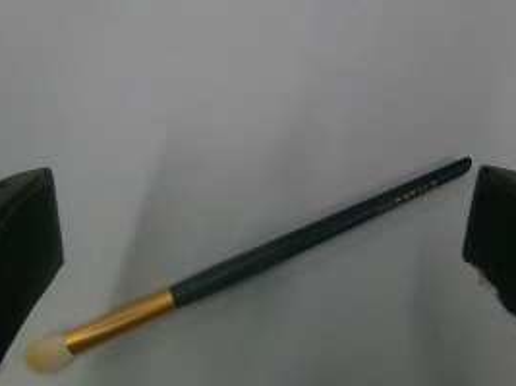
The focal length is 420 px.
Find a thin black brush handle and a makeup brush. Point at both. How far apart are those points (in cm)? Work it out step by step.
Thin black brush handle: pixel (275, 251), depth ≈ 13.6 cm
Makeup brush: pixel (53, 350), depth ≈ 13.5 cm
Offset in the image plane ≈ 7.9 cm
Depth offset = 13.6 − 13.5 = 0.1 cm
Distance = √(offset in the image plane² + depth offset²) = √(7.9² + 0.1²) = 7.9 cm
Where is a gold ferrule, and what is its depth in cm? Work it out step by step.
Position in the image: (153, 305)
Opposite edges: (66, 346), (171, 297)
Size in pixels = √((171 − 66)² + (346 − 297)²) = 116 px
Physical size ≈ 3.7 cm
Distance = focal length × physical size ÷ size in pixels = 420 × 3.7 ÷ 116 = 13.4 cm
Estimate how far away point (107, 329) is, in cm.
13.3
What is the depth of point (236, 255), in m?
0.141
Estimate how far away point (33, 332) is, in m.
0.136
